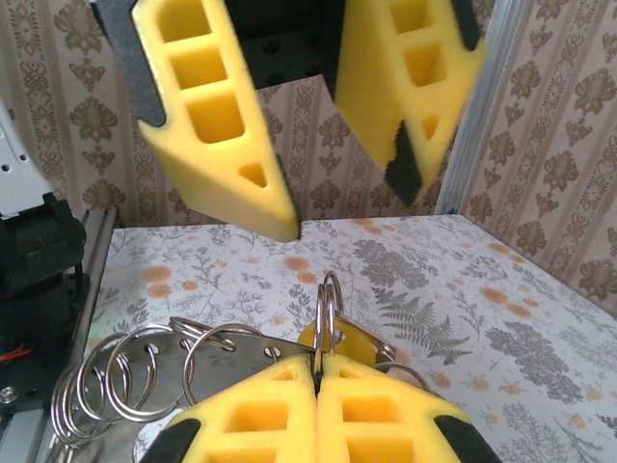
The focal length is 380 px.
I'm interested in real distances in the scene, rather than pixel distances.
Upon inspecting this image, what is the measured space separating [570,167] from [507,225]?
0.169 m

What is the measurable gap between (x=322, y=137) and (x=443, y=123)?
0.678m

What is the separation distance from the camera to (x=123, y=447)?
1.000 feet

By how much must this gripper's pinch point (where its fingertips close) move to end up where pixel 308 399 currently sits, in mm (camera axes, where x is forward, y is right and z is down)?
(-24, -2, -4)

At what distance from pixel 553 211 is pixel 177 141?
2.516ft

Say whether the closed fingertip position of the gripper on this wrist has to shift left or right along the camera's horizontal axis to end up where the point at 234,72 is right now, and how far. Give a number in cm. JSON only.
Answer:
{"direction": "left", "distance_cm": 1.8}

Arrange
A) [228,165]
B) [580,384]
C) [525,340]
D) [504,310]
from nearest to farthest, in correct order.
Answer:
[228,165] → [580,384] → [525,340] → [504,310]

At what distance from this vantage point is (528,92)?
0.721 metres

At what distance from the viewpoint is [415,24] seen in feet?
0.307

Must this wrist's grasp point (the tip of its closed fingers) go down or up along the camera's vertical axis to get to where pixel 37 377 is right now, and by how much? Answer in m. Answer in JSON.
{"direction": "down", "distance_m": 0.099}

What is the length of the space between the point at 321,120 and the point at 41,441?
2.044 feet

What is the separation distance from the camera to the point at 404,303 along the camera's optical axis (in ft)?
1.723

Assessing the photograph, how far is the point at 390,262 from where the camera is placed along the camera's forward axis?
0.620 metres

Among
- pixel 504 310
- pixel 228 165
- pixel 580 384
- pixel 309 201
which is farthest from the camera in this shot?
pixel 309 201

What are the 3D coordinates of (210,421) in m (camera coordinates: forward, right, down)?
(0.064, -0.017, 0.033)

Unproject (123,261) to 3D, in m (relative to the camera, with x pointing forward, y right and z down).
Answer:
(0.535, -0.268, 0.044)

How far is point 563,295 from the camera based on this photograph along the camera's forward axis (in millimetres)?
594

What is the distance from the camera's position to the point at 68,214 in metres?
0.351

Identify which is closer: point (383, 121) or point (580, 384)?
point (383, 121)

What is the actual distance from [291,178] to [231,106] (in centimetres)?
68.7

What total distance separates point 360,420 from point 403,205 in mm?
852

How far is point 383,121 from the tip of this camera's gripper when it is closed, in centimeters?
6.7

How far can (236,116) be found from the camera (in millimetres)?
87

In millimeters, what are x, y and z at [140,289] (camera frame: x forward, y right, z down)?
(484, -221, 76)

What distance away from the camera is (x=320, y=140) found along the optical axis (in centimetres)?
74.9

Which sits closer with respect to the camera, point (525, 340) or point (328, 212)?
point (525, 340)

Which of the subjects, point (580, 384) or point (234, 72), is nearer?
point (234, 72)
